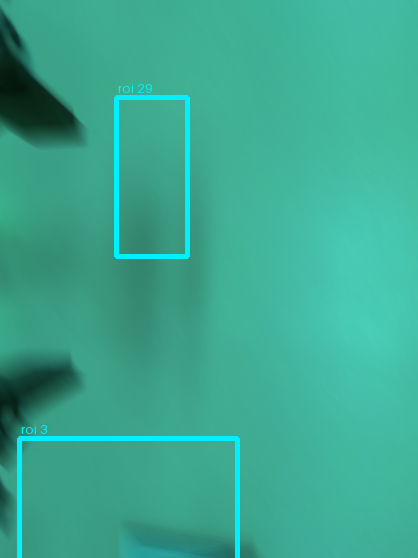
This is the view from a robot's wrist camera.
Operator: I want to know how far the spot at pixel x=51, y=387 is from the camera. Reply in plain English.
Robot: 128 mm.
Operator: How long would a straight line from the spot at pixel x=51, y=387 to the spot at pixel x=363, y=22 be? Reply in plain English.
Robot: It comes to 650 mm.
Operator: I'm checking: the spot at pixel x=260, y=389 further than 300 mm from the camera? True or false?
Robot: true
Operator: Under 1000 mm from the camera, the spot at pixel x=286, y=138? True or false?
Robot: true
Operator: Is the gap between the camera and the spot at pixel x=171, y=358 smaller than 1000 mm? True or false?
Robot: true
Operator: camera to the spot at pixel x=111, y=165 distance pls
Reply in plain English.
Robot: I'd estimate 623 mm.
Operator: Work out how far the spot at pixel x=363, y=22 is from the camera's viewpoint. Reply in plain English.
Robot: Its depth is about 546 mm.
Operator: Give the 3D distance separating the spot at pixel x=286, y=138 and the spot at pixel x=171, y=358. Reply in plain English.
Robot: Around 375 mm.
